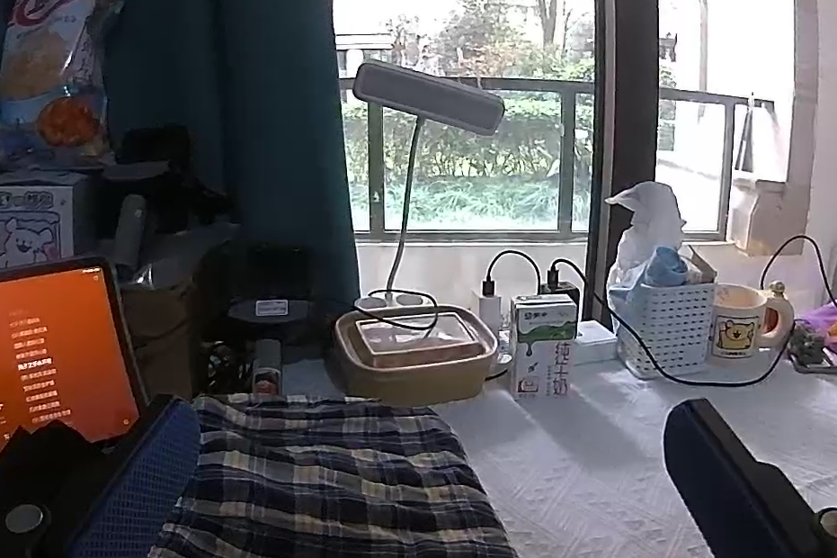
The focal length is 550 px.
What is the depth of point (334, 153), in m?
0.576
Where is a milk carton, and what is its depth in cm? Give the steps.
Location: (544, 321)
Edge pixels: (511, 345), (574, 345)
Size in pixels = 574 - 511 = 63 px
Physical size ≈ 6.7 cm
Depth = focal length * physical size / size in pixels = 550 * 6.7 / 63 = 58.5 cm
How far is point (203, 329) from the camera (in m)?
0.525
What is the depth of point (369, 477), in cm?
36.6
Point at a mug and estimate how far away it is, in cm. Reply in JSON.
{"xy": [739, 313], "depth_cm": 59.4}
